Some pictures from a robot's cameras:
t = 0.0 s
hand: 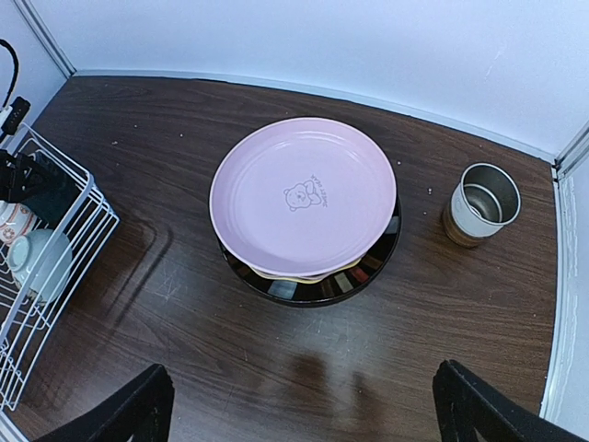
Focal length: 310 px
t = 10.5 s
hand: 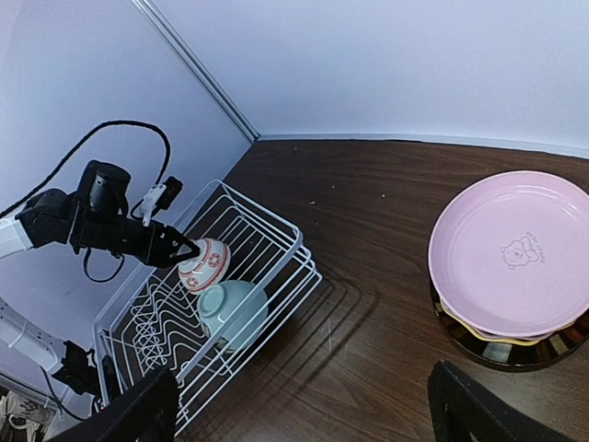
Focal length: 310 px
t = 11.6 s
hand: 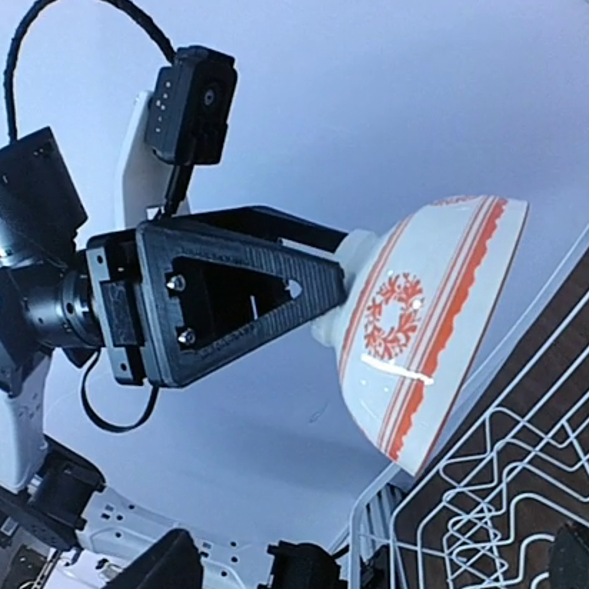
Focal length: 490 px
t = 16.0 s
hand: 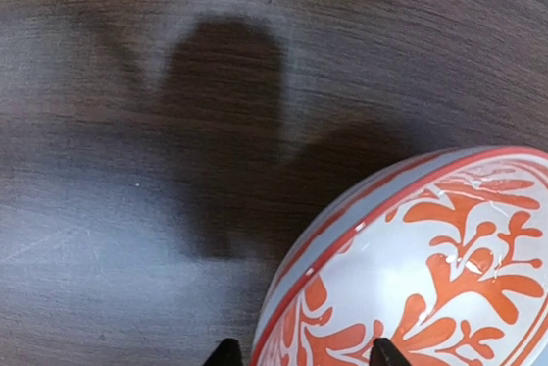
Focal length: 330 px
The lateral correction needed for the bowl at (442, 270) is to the right.
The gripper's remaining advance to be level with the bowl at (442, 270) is 30 millimetres.
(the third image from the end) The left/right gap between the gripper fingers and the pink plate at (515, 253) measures 224 millimetres to the right.
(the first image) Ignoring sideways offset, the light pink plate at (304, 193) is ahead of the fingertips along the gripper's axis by 266 millimetres.
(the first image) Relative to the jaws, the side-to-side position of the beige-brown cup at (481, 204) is 233 millimetres to the right.
